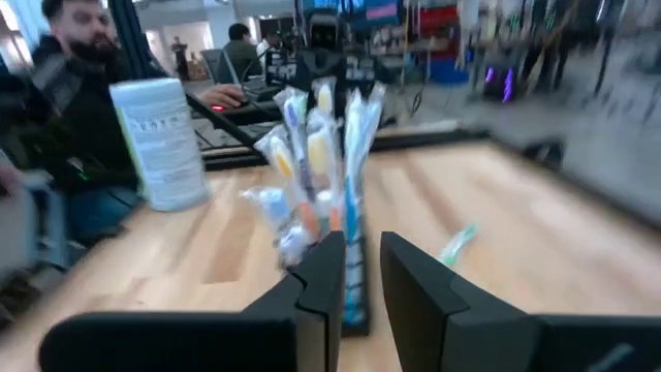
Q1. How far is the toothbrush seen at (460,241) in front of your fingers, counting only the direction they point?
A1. about 27.2 cm

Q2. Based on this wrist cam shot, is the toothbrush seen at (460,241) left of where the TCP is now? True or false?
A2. false

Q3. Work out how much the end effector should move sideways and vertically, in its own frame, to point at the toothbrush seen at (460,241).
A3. 15.0 cm to the right / 15.3 cm down

